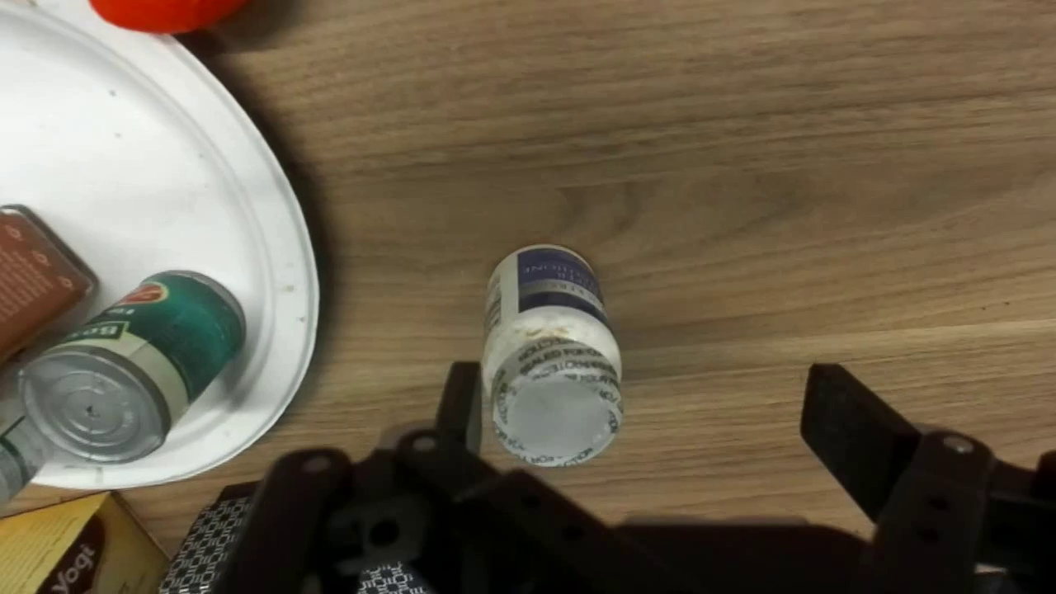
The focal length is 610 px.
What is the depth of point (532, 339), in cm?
18.9
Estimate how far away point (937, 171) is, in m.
0.235
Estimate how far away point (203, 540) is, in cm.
26.7
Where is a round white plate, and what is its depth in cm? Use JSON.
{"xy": [137, 159], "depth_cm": 22.2}
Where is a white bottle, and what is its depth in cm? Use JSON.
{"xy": [551, 365], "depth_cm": 17.8}
